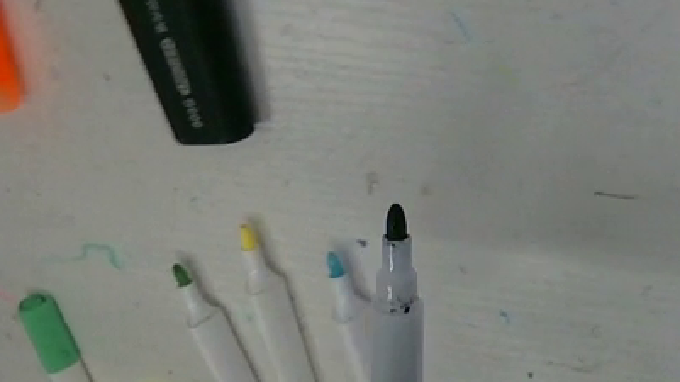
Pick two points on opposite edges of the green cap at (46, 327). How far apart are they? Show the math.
True size ≈ 3.1 cm
Endpoints: (30, 294), (65, 366)
Size in the image = √((65 - 30)² + (366 - 294)²) = 80 px
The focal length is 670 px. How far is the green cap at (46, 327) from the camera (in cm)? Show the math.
Depth = focal length · true size / size in the image = 670 · 3.1 / 80 = 26.0 cm
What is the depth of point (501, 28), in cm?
14.8
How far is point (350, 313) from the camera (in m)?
0.205
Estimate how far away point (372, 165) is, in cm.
17.8
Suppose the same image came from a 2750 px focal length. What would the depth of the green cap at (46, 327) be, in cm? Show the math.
Depth = focal length · true size / size in the image = 2750 · 3.1 / 80 = 106.6 cm
